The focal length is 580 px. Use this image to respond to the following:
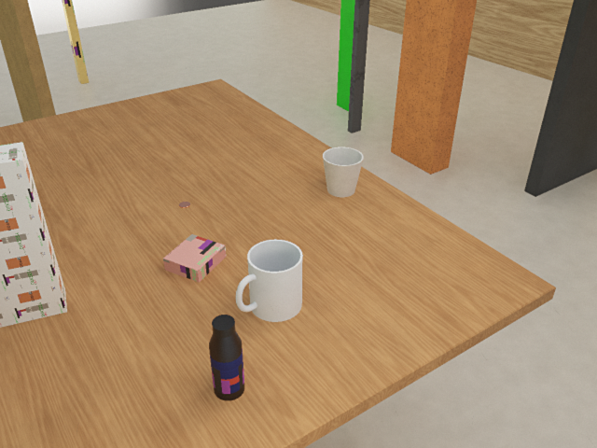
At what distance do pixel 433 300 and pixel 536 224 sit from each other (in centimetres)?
163.7

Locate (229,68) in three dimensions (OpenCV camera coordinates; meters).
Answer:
(-0.480, -1.073, 4.006)

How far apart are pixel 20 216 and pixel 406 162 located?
225.8 centimetres

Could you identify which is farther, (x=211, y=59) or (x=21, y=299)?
(x=211, y=59)

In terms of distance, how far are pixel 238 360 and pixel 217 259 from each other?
1.025 feet

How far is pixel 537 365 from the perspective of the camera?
70.20 inches

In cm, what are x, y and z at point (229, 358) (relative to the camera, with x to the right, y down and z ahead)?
(-9.1, 17.7, 76.4)

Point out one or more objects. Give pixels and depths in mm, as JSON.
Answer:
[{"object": "bottle", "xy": [226, 358], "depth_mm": 762}, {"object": "mug", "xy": [273, 287], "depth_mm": 900}]

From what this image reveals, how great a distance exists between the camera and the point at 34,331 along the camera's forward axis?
3.015 feet

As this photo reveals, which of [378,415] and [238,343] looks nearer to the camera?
[238,343]

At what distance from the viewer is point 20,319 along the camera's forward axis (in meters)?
0.93

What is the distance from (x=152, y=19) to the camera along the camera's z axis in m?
5.05

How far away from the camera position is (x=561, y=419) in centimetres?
161.9

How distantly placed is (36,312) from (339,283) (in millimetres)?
502

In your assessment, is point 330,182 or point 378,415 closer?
point 330,182

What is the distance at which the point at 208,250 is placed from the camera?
1.05 meters

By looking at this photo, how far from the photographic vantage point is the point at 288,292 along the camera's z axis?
91.3 cm

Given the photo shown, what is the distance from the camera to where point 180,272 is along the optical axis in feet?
3.38
